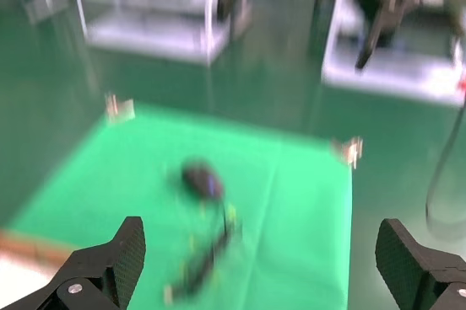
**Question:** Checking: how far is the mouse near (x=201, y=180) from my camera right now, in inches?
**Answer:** Looking through the camera, the mouse near (x=201, y=180) is about 24.4 inches away.

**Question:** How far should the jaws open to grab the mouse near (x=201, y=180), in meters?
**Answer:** Width-wise, the mouse near (x=201, y=180) comes in at 0.063 meters.

